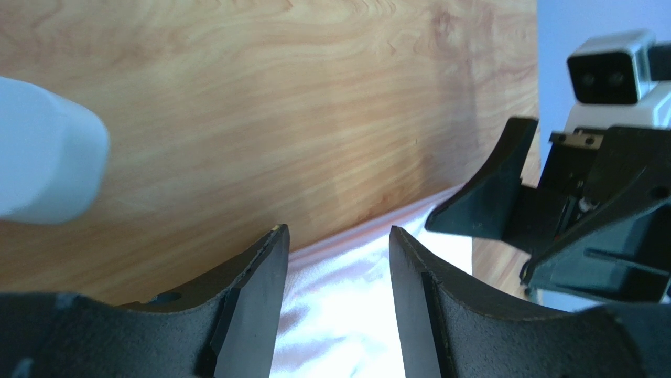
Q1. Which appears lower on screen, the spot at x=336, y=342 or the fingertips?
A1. The spot at x=336, y=342

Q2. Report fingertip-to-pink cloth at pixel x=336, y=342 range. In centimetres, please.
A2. Roughly 7.5 centimeters

